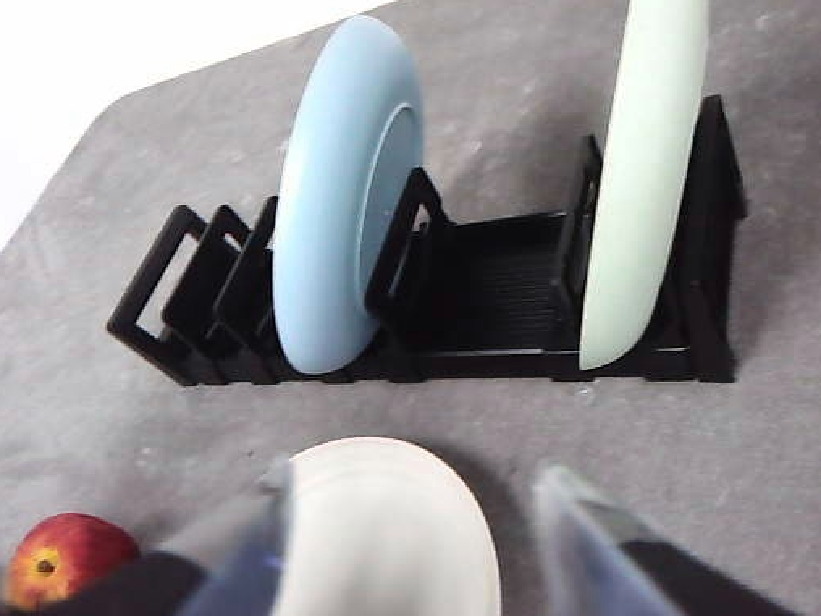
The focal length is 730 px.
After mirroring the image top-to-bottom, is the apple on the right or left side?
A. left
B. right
A.
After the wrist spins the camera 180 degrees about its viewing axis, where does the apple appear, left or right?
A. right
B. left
A.
